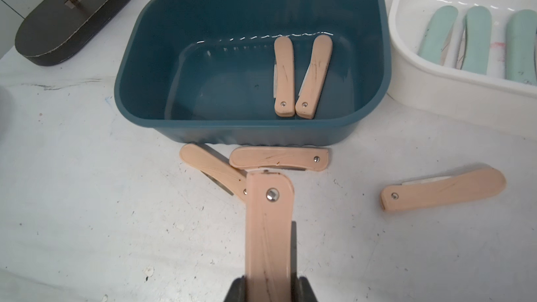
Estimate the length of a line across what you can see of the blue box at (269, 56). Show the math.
True size ≈ 24.7 cm
Edges: (123, 56), (391, 56)
Apparent size = 391 - 123 = 268 px
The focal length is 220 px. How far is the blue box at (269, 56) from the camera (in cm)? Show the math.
Distance = focal length · true size / apparent size = 220 · 24.7 / 268 = 20.3 cm
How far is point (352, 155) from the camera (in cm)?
22.0
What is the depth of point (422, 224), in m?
0.191
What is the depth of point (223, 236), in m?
0.213
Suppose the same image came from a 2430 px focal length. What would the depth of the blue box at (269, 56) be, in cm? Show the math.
Distance = focal length · true size / apparent size = 2430 · 24.7 / 268 = 224.0 cm
